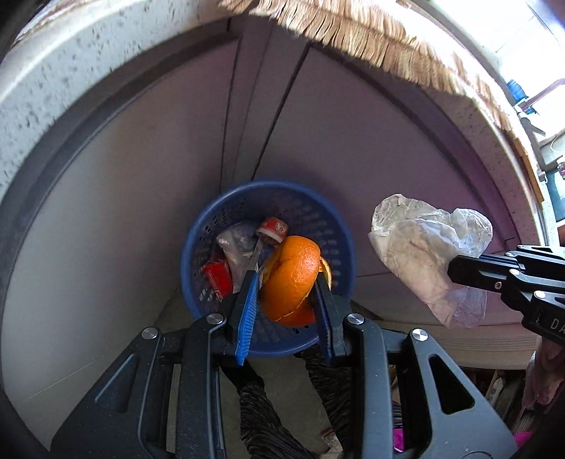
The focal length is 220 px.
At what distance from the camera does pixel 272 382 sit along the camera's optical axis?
65.4cm

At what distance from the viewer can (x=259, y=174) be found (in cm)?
41.1

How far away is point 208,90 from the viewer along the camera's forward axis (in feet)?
0.535

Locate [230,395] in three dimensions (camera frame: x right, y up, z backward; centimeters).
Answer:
(-19.3, -62.9, -59.9)

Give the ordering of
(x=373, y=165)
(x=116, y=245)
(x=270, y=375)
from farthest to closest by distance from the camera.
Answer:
(x=270, y=375)
(x=373, y=165)
(x=116, y=245)

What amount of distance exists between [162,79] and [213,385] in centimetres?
15.9

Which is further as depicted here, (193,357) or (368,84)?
(368,84)

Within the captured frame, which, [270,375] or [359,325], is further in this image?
[270,375]

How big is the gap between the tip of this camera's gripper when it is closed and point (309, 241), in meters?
0.031

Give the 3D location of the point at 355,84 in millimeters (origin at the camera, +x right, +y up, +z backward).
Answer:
(72, 141, -178)

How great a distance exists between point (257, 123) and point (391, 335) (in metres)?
0.311

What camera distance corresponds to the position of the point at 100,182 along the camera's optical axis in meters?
0.106

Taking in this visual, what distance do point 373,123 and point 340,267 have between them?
8.64 inches

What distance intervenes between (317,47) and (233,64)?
0.276ft

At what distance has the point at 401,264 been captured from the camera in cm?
12.3

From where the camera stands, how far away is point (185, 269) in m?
0.238

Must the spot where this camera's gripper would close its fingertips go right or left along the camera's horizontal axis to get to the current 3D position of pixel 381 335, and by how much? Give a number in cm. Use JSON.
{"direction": "right", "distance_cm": 3.3}

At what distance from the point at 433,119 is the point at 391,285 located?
435mm

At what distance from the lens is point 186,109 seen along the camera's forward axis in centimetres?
15.6

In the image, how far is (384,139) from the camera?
0.215 m

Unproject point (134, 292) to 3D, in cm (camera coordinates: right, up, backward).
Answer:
(-23.0, -10.4, -26.6)

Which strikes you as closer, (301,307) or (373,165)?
(301,307)

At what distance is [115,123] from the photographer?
8.9 cm

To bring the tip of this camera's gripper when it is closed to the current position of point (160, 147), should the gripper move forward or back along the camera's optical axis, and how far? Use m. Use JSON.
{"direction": "forward", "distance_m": 0.027}

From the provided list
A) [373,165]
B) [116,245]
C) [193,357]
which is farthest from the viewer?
[373,165]

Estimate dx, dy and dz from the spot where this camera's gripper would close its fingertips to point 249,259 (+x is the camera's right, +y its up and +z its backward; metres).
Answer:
(-0.067, -0.034, -0.296)

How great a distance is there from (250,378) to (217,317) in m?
0.738
